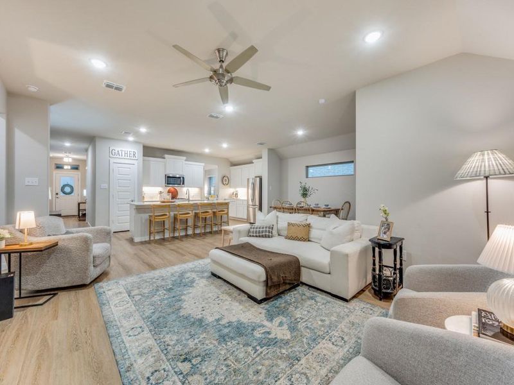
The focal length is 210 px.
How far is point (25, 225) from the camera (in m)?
2.365
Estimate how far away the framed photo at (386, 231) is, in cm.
259.6
